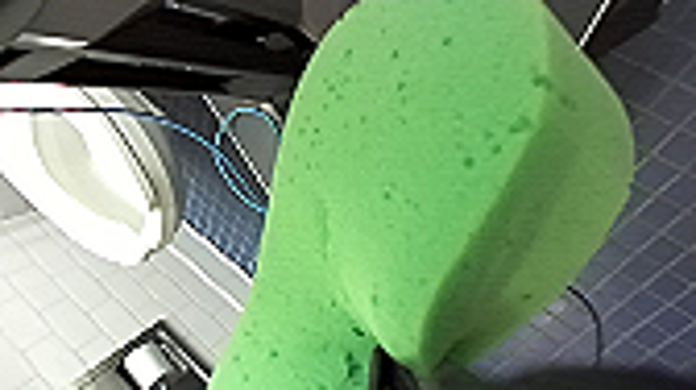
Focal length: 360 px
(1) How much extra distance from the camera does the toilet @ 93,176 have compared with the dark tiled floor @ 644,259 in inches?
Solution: 10.6 inches.
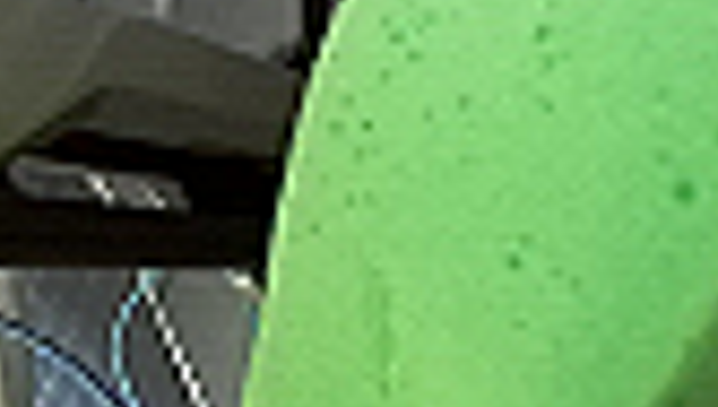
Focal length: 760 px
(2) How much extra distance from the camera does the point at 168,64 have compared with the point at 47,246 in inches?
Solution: 1.4 inches.
